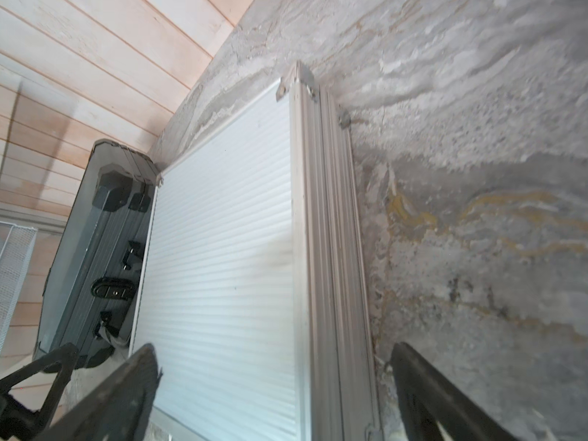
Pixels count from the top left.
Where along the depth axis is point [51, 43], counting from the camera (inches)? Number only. 14.5
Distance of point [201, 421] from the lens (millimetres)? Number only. 141
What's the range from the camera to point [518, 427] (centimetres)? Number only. 10.8
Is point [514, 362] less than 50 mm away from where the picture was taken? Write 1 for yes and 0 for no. 0
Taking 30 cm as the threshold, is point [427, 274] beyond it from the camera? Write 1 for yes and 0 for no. 0
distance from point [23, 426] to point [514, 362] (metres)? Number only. 0.352
